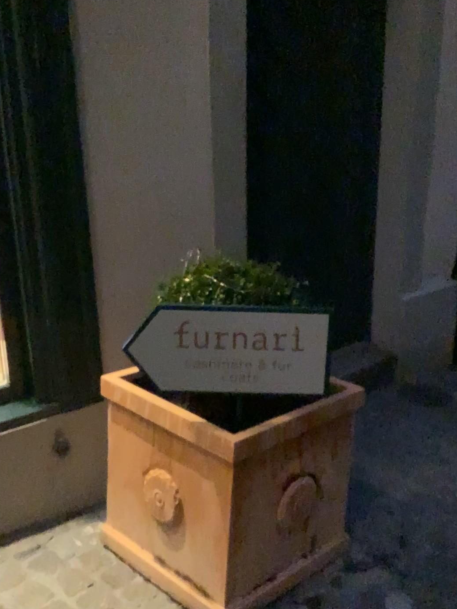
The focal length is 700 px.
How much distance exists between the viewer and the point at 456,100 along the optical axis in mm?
3546

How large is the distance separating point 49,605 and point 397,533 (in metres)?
1.11

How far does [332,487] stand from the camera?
203 cm

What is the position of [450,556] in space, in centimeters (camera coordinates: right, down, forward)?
(70, 80, 218)

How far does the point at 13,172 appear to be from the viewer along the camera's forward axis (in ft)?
6.86

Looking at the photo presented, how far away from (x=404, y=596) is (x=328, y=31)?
7.80 ft

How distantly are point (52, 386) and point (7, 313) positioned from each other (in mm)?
269

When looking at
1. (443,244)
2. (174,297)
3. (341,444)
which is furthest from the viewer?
(443,244)

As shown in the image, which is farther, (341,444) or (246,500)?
(341,444)

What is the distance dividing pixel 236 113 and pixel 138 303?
80cm

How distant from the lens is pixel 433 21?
3.28 metres

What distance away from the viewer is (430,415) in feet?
10.9

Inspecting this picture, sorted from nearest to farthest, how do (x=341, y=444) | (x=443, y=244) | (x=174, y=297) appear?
1. (x=174, y=297)
2. (x=341, y=444)
3. (x=443, y=244)

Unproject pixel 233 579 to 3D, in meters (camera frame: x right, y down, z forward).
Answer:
(0.01, 0.74, 1.87)

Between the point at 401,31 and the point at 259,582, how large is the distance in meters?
2.59

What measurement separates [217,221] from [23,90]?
0.88 metres

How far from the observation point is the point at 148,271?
2.47 metres

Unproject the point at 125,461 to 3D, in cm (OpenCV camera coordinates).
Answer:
(-30, 46, 208)

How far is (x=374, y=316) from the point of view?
3.70 meters

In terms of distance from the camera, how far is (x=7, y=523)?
2.22 metres

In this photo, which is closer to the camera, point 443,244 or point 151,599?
point 151,599

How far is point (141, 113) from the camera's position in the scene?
2.32 metres
